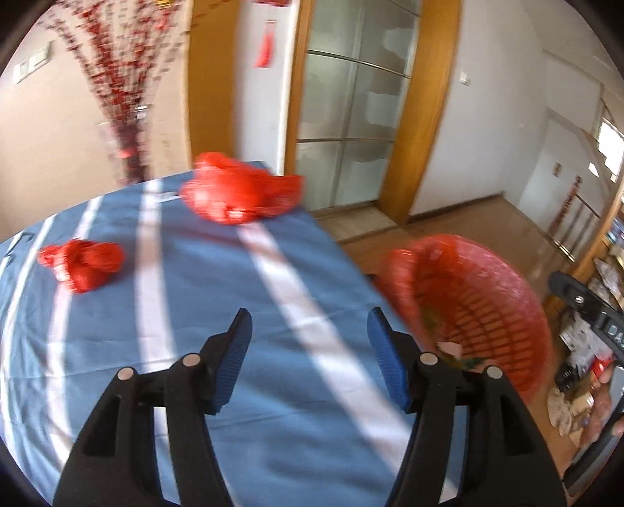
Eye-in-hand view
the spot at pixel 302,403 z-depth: 5.8 inches
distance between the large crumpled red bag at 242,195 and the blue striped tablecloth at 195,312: 5.2 inches
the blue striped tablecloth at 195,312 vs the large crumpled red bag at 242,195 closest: the blue striped tablecloth
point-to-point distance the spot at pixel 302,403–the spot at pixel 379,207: 72.2 inches
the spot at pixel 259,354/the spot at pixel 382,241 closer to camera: the spot at pixel 259,354
